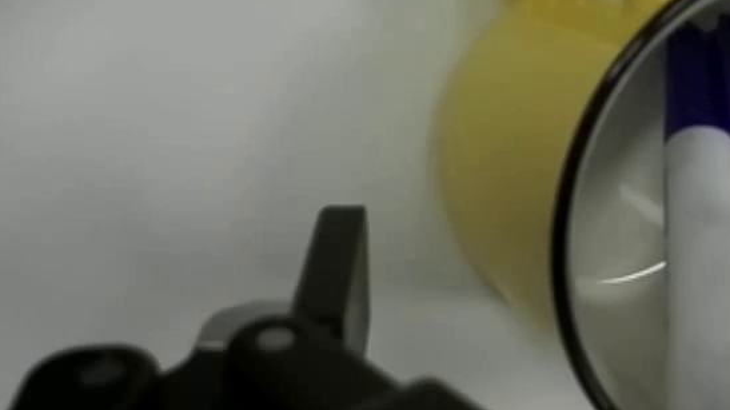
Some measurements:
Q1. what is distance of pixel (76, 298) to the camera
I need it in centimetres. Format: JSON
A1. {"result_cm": 22.8}

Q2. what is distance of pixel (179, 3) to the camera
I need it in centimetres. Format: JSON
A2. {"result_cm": 21.7}

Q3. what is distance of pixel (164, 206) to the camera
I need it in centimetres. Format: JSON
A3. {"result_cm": 22.7}

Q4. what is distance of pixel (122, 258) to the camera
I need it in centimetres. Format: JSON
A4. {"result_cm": 22.8}

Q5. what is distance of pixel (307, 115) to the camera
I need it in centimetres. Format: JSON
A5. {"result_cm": 22.9}

